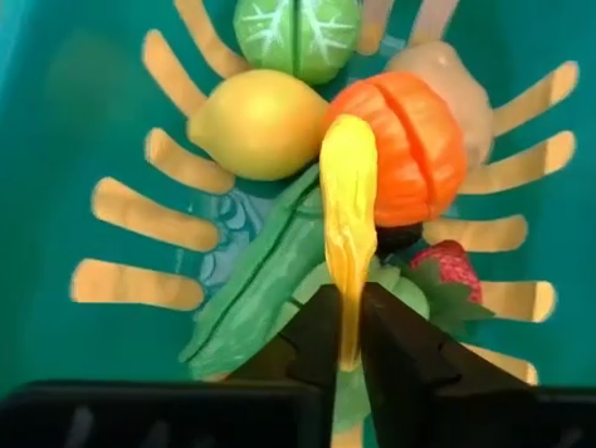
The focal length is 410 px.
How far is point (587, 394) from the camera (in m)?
0.03
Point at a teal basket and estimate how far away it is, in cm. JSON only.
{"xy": [67, 102], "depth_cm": 10.2}
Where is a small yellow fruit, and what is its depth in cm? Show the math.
Location: (254, 125)
Opposite edges: (218, 87), (308, 161)
Size in the image = sqrt((308 - 218)^2 + (161 - 87)^2) = 117 px
Actual size ≈ 4.3 cm
Distance = focal length * actual size / size in the image = 410 * 4.3 / 117 = 15.1 cm
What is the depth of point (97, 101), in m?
0.11
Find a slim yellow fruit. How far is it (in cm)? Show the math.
Location: (350, 142)
Opposite edges: (348, 115), (348, 370)
Size in the image = 370 - 115 = 255 px
Actual size ≈ 6.5 cm
Distance = focal length * actual size / size in the image = 410 * 6.5 / 255 = 10.5 cm
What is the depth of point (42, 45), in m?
0.09
